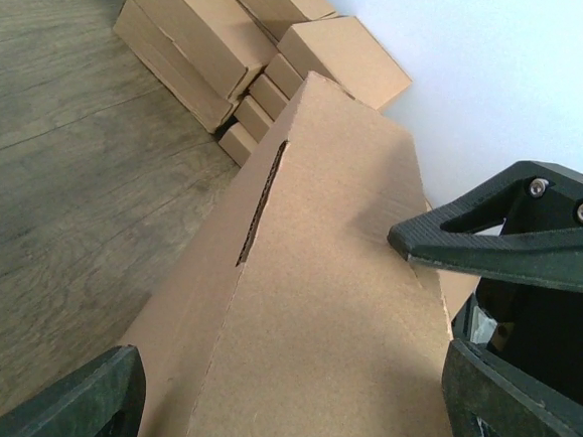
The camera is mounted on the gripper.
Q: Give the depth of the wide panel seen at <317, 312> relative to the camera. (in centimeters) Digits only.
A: 10.1
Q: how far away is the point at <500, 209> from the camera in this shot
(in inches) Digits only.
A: 5.9
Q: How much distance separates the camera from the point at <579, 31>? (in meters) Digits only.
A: 0.495
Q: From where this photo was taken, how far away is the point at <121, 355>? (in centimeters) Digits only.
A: 8.4
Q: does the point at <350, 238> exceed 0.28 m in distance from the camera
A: No
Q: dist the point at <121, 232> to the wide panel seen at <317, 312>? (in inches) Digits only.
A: 12.6
